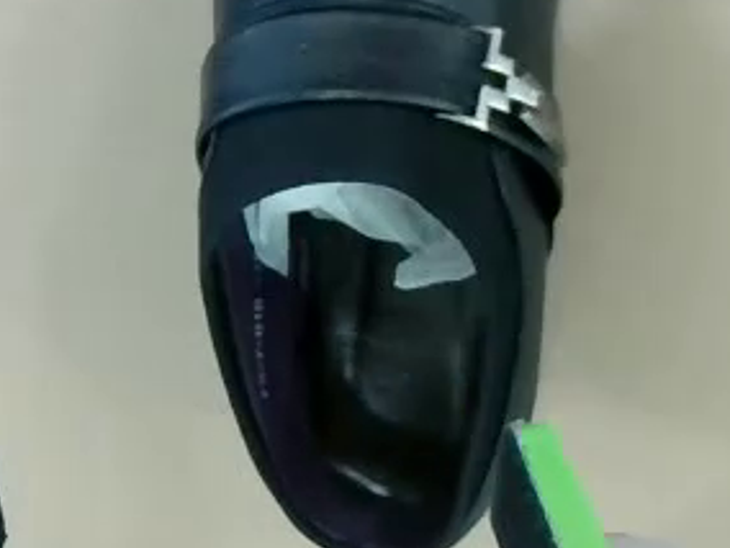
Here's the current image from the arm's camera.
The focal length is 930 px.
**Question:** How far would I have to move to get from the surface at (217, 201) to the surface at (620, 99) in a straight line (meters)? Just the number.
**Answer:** 0.128

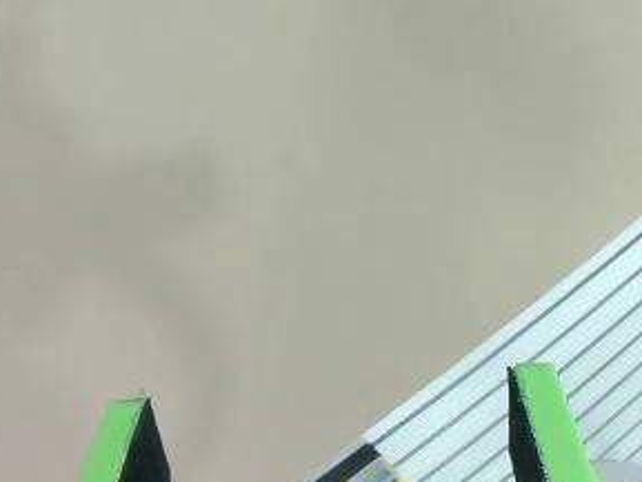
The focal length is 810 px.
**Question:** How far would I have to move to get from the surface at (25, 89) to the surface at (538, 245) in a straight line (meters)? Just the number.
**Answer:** 0.281

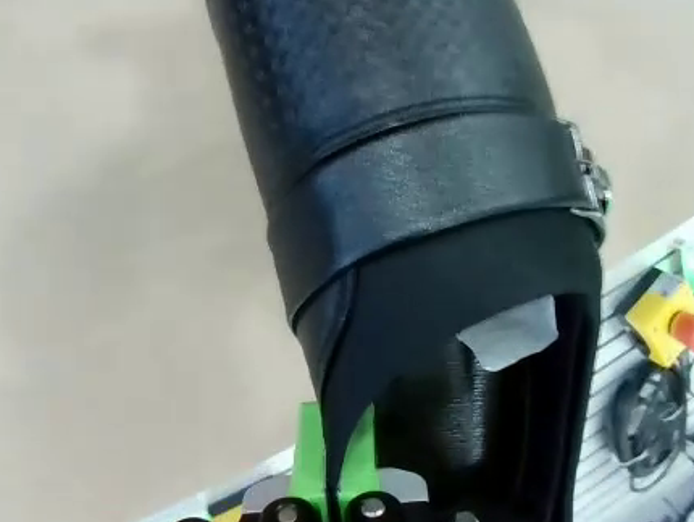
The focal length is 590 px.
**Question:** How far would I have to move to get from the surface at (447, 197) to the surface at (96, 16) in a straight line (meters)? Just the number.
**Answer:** 0.243

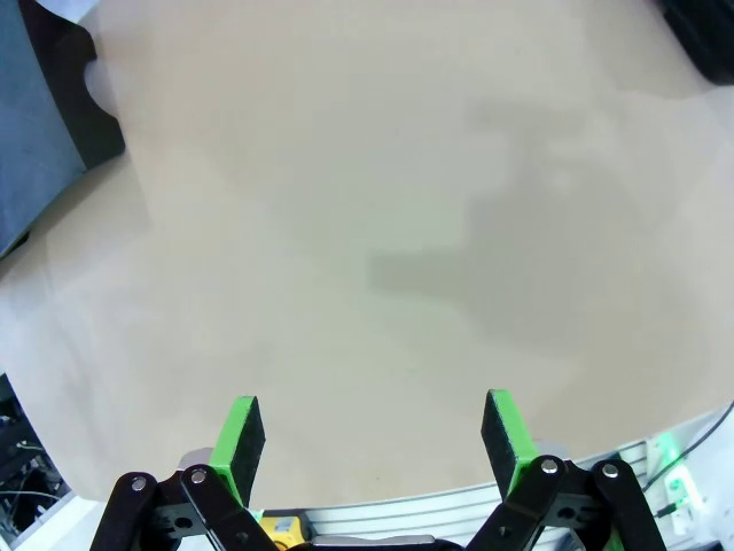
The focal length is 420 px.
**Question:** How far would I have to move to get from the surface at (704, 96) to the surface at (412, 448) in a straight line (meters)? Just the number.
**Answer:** 0.389

